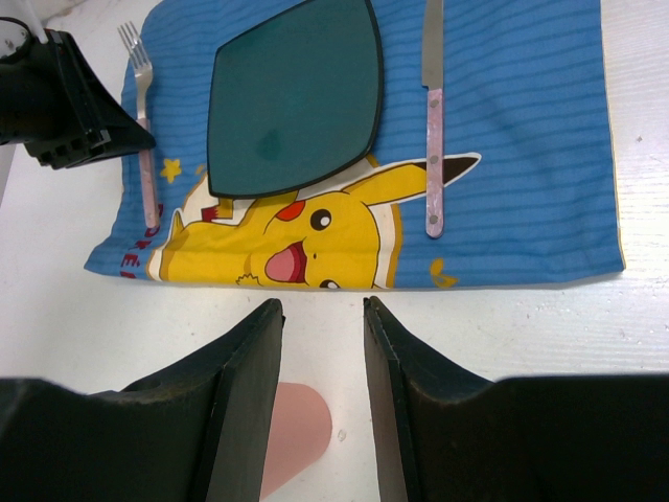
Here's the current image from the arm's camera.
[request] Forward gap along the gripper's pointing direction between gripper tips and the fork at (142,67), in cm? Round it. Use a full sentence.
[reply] Projected onto the approach axis, the distance from the fingertips to the fork at (142,67) comes to 37cm.
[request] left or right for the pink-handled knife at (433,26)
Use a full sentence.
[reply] Compared with the jaws, the pink-handled knife at (433,26) is off to the right.
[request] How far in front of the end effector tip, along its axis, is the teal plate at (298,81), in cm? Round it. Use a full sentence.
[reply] Ignoring sideways offset, the teal plate at (298,81) is ahead of the fingertips along the gripper's pointing direction by 27cm.
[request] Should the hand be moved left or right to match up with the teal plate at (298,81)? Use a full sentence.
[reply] The side of the gripper that the teal plate at (298,81) is on is the left.
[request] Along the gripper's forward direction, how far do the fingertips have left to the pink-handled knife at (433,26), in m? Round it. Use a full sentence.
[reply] Along the tool axis, the pink-handled knife at (433,26) sits beyond the tool tip by 0.27m.
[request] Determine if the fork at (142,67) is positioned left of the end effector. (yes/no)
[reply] Yes
